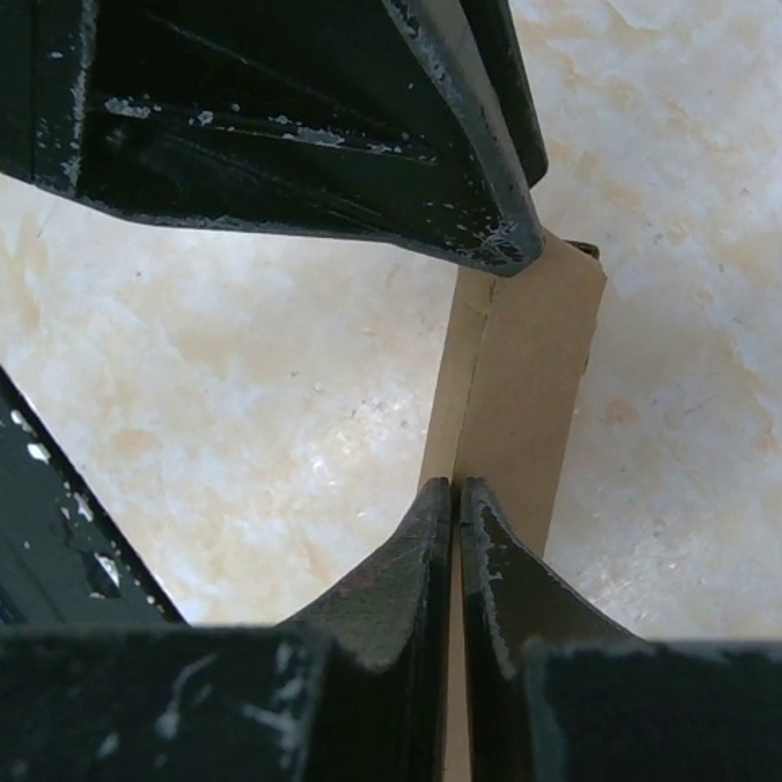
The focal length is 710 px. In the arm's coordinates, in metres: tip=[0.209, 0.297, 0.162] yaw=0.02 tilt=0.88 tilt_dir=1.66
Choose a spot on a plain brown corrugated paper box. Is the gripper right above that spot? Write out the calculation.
Plain brown corrugated paper box: pixel (522, 318)
Where the gripper would land: (494, 445)
Offset right in the picture ~ 0.013 m
Offset up in the picture ~ 0.036 m
Picture right, in the arm's axes = (cos(yaw), sin(yaw)) = (cos(0.02), sin(0.02)) = (1.000, 0.020)
Picture up, in the arm's axes = (-sin(yaw), cos(yaw)) = (-0.020, 1.000)
Move = offset right * picture right + offset up * picture up = 0.013 * (1.000, 0.020) + 0.036 * (-0.020, 1.000) = (0.012, 0.036) m
Goal = tip + move = (0.209, 0.297) + (0.012, 0.036) = (0.221, 0.333) m
Length of the move = sqrt(0.012**2 + 0.036**2) = 0.038 m
Lined up (within 0.02 m)? 0.038 >= 0.02, so no
